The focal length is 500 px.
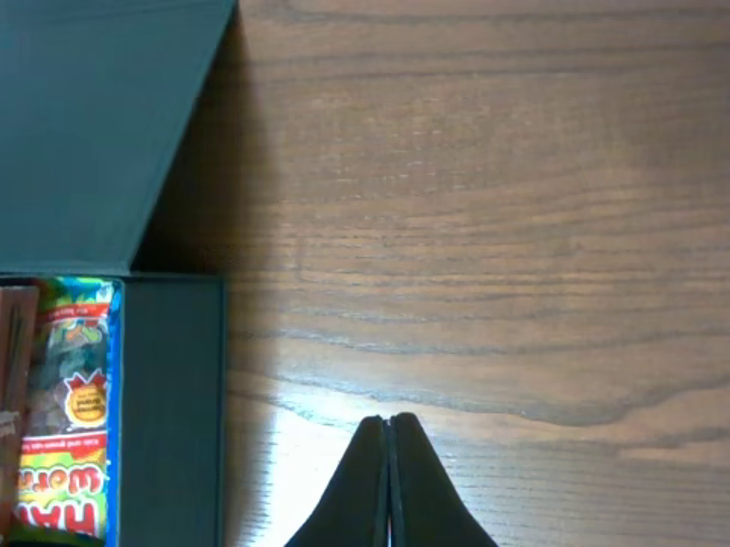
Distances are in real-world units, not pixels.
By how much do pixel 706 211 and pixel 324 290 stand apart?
194mm

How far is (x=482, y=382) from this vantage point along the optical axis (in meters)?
0.252

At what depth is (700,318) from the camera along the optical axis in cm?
22.6

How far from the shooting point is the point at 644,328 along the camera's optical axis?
232 millimetres

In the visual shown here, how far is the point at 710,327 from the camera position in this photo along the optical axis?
8.84 inches

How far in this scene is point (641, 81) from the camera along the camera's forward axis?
23.4cm

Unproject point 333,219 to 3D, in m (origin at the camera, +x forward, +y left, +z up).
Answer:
(0.275, 0.017, 0.030)

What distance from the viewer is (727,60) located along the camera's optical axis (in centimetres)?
22.4

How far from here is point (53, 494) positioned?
282 mm

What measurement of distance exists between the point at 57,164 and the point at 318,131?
0.136 meters

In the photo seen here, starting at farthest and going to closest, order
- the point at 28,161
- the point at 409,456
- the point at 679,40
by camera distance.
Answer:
the point at 28,161 > the point at 679,40 > the point at 409,456

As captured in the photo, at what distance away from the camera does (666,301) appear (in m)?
0.230

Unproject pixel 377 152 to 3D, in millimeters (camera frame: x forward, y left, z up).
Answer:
(269, -7, 66)

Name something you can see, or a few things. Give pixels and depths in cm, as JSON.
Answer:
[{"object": "container", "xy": [174, 411], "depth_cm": 24.8}]

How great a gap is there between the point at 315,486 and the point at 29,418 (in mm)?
169

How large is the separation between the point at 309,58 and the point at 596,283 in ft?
0.648

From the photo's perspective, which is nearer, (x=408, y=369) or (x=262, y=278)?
(x=408, y=369)

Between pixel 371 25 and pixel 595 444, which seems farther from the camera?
pixel 371 25
